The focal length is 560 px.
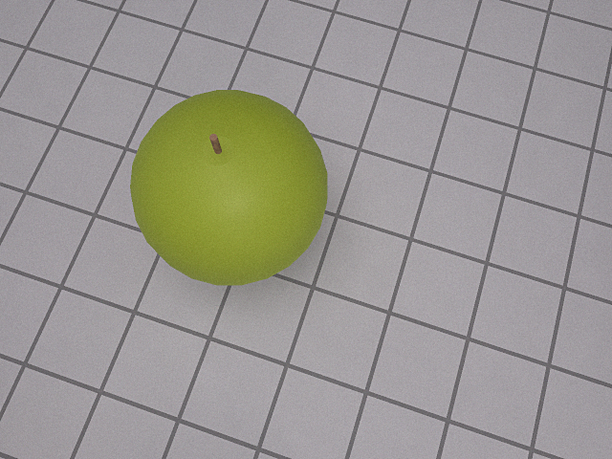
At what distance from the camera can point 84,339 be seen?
238mm

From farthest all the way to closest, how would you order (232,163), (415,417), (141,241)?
(141,241) > (415,417) > (232,163)

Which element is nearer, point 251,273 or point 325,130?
point 251,273

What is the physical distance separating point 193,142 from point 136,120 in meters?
0.094

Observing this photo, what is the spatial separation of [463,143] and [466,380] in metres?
0.109

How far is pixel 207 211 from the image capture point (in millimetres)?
185

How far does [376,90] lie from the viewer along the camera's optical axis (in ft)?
0.896

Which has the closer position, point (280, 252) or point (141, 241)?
point (280, 252)

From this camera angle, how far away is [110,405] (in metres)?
0.230

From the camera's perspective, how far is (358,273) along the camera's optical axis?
0.809 ft

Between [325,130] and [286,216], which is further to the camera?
[325,130]

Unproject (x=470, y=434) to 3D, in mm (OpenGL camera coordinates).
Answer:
(67, -84, -227)

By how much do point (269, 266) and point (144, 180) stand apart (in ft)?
0.175

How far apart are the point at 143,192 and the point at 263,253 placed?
0.047m

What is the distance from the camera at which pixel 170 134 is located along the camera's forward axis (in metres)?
0.193

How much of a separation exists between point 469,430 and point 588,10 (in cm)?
21.9

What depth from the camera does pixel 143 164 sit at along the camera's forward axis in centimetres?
19.6

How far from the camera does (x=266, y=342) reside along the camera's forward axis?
238 mm

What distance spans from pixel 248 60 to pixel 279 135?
100 millimetres

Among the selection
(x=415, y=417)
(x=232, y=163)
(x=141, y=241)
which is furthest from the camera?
(x=141, y=241)

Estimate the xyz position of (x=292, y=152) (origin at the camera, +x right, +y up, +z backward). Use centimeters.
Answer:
(-0.5, 2.7, -19.4)

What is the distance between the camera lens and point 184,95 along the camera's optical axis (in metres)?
0.272

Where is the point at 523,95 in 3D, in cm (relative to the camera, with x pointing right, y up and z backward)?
(10.7, 6.6, -27.3)
